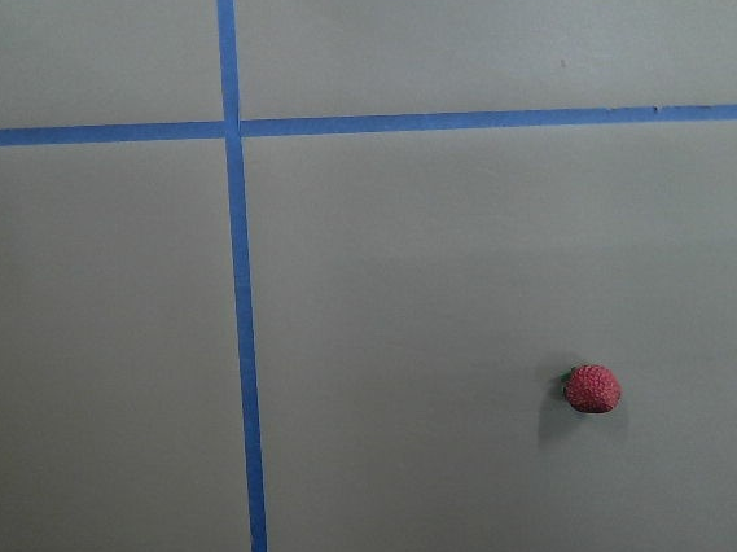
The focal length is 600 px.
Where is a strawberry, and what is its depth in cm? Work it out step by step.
Position in the image: (591, 388)
Opposite edges: (591, 364), (591, 412)
Apparent span = 412 - 364 = 48 px
Physical span ≈ 3.0 cm
Distance = focal length × physical span / apparent span = 600 × 3.0 / 48 = 37.5 cm
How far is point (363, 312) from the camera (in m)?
0.370
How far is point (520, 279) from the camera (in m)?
0.377
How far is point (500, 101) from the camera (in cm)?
36.9
